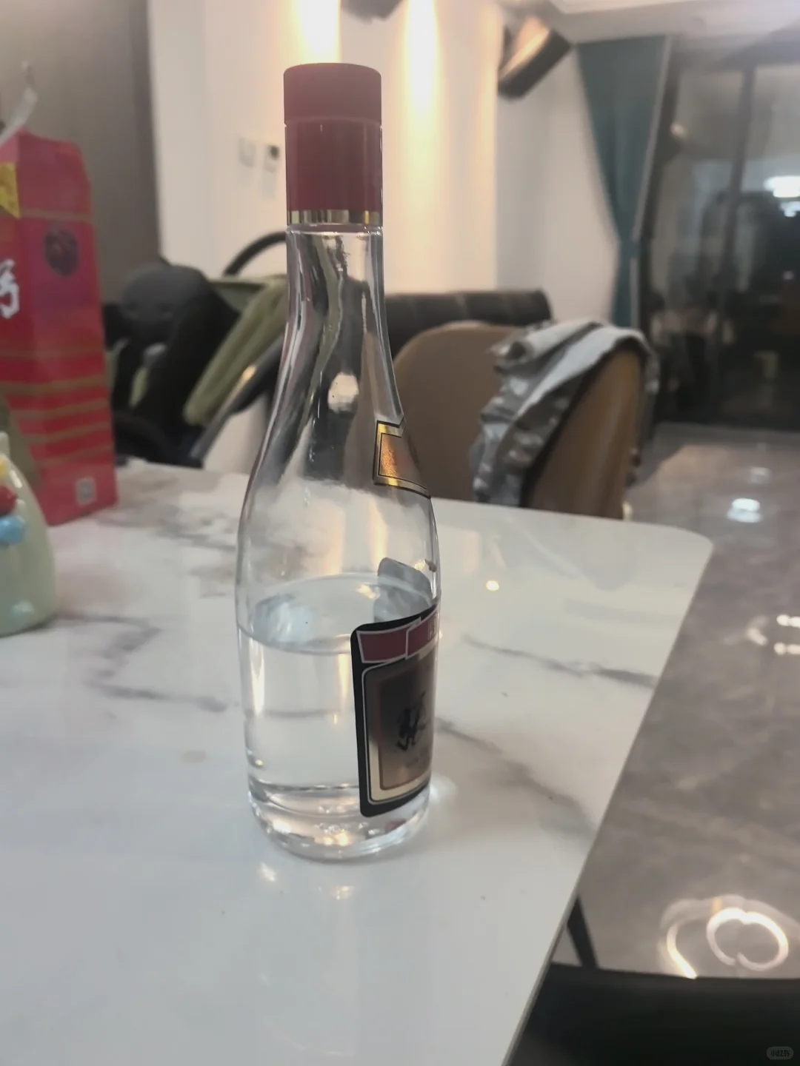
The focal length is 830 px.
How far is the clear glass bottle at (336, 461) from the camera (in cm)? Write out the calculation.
Opposite edges: (336, 64), (336, 857)
Actual size ~ 28.4 cm
Apparent size = 857 - 64 = 793 px
Distance = focal length * actual size / apparent size = 830 * 28.4 / 793 = 29.7 cm
